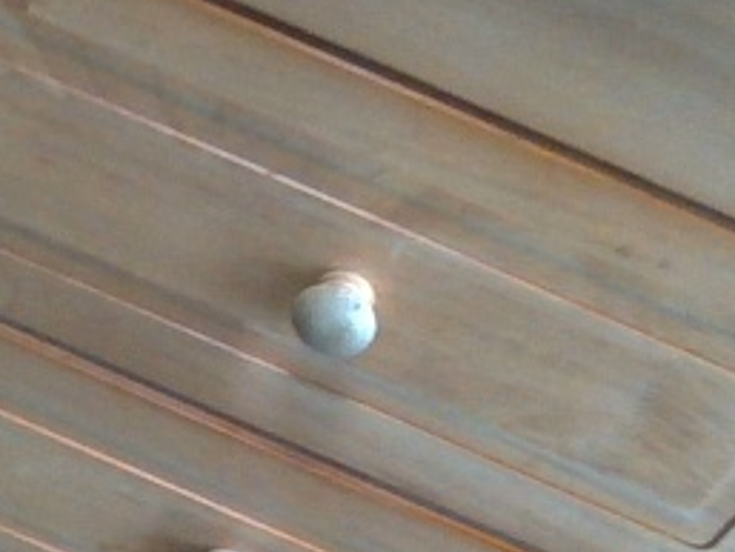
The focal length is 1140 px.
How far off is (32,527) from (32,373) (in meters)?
0.092

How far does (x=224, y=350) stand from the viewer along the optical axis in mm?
379

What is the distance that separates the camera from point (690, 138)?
0.295m

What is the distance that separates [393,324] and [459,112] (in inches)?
2.95

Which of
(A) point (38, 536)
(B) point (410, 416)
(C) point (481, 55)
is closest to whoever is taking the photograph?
(C) point (481, 55)

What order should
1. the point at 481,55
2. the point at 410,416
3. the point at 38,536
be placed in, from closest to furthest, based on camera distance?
the point at 481,55
the point at 410,416
the point at 38,536

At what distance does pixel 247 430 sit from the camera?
0.402 meters

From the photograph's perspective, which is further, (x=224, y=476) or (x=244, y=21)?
(x=224, y=476)

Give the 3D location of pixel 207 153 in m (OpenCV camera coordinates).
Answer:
(-0.047, -0.035, 0.336)

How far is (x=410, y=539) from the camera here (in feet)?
1.346

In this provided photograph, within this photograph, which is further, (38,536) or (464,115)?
(38,536)

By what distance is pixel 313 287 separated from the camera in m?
0.336

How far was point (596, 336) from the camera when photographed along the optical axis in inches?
13.36

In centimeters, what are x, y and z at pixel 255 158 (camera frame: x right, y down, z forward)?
(-3.3, -3.3, 33.4)

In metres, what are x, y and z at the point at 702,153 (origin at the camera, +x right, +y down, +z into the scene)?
(0.084, -0.030, 0.297)

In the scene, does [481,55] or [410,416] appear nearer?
[481,55]

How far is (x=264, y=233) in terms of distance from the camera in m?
0.347

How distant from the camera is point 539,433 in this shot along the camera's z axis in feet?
1.202

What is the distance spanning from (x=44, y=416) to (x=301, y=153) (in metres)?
0.164

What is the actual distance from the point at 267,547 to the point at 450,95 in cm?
20.5

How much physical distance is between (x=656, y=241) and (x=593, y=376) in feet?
0.167

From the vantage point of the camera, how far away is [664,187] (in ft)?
1.007

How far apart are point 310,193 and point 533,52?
0.078 meters
